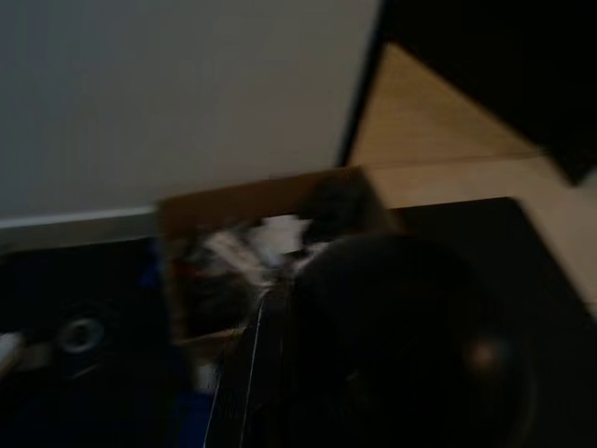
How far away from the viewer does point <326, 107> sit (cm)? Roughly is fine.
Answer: It's 59 centimetres away.
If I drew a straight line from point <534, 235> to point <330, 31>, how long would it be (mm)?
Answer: Somewhere around 677 millimetres.
